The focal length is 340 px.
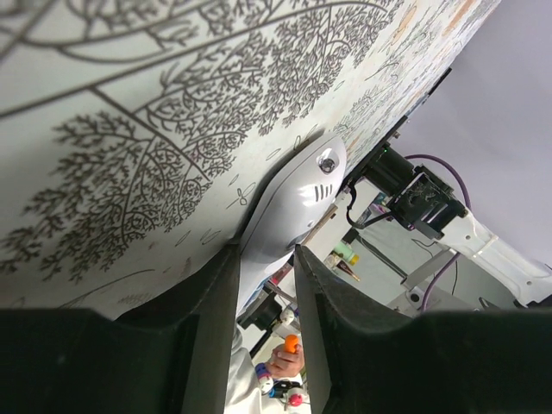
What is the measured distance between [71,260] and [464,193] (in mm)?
854

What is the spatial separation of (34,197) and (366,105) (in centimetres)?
17.5

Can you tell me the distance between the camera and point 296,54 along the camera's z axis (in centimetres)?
6.9

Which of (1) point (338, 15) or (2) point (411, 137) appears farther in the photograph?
(2) point (411, 137)

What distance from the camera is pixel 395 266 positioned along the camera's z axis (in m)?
3.336

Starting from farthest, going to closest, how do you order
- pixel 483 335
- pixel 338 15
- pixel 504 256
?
pixel 504 256 > pixel 338 15 > pixel 483 335

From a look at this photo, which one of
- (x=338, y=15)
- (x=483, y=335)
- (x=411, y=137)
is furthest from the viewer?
(x=411, y=137)

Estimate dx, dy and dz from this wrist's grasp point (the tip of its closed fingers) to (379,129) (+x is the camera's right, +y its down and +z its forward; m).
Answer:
(0.117, -0.103, 0.206)

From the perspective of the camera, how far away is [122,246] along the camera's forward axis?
6.7cm

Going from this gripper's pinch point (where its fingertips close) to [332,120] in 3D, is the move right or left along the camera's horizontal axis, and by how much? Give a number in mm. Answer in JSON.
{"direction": "right", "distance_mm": 28}

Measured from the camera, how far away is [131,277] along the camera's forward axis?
0.268ft

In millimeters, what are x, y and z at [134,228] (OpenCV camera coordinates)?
(-26, 3, 65)

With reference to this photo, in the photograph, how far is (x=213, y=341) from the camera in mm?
79

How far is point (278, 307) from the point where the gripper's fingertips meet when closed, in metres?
1.070

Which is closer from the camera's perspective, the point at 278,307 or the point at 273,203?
the point at 273,203

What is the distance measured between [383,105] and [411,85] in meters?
0.089

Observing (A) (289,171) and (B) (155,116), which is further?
(A) (289,171)

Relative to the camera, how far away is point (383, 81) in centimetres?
17.4

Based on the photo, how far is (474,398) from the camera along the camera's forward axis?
29 mm

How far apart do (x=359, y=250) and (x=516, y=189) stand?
2716 millimetres

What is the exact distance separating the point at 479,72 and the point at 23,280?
0.759 m

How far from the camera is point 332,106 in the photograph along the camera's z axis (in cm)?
12.5

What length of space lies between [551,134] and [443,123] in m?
0.185

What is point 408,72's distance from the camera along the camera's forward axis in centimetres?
22.5

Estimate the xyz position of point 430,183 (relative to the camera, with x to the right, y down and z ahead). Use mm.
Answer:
(236, -39, 491)

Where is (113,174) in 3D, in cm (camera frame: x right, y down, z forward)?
(-2.2, -0.5, 4.9)

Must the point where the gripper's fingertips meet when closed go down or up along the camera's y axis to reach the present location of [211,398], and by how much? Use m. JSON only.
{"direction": "down", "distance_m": 0.026}
